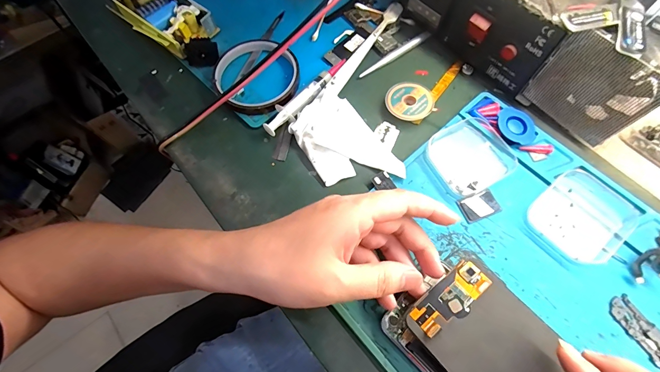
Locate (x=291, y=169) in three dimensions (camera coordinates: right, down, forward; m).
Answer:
(-0.035, -0.015, 0.293)

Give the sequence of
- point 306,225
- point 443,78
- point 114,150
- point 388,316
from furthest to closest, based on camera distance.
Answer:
1. point 114,150
2. point 443,78
3. point 388,316
4. point 306,225

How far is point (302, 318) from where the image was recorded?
240 millimetres

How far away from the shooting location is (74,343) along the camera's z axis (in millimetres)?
947

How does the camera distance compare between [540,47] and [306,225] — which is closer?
[306,225]

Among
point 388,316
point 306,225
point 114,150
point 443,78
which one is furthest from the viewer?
point 114,150

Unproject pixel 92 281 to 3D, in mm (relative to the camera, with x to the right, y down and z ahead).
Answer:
(-180, 73, 240)

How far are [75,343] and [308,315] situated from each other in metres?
1.09

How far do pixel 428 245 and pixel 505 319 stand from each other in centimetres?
6.7

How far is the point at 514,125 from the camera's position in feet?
0.95

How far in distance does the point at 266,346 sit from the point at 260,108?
30.1 centimetres

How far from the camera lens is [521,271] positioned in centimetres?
25.1

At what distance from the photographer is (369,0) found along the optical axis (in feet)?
1.20

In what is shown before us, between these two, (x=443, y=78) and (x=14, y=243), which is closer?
(x=14, y=243)

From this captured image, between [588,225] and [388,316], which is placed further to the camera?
[588,225]

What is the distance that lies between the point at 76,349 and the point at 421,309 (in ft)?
3.85

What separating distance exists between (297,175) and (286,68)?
0.12m

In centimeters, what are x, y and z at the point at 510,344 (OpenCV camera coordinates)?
(11.7, 10.3, 20.6)

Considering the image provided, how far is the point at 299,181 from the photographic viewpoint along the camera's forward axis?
0.29 m

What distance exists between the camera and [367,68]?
331 millimetres

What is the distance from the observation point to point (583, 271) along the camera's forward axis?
0.816 ft

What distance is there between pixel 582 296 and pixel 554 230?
5.2cm

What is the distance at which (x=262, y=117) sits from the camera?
31.0 cm
